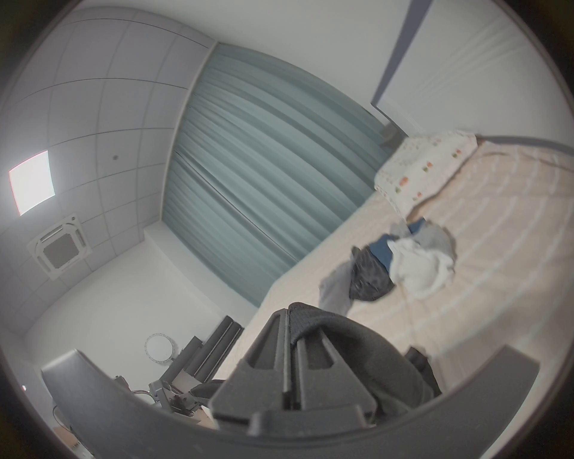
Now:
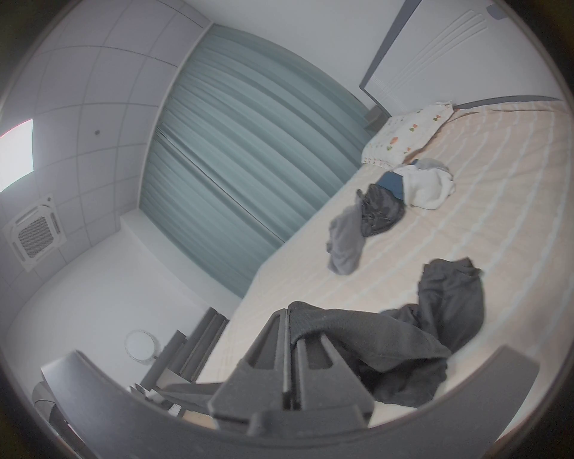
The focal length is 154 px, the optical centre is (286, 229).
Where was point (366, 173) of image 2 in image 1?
[376, 205]
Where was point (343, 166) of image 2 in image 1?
[356, 187]
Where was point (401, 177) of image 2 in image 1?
[392, 254]
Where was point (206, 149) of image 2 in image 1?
[220, 170]
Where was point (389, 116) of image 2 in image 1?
[406, 135]
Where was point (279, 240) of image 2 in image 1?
[291, 258]
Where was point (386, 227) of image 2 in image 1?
[372, 299]
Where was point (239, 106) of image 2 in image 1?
[249, 127]
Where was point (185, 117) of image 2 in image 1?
[199, 137]
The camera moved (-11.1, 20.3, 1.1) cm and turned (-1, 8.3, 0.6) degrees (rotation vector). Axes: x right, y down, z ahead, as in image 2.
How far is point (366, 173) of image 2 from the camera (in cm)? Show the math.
Match in image 1: (376, 205)
Lens distortion: too large to triangulate
Estimated depth ≈ 91.0 cm
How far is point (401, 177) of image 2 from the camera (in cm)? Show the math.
Match in image 1: (392, 254)
Lens distortion: too large to triangulate
Estimated depth ≈ 35.7 cm
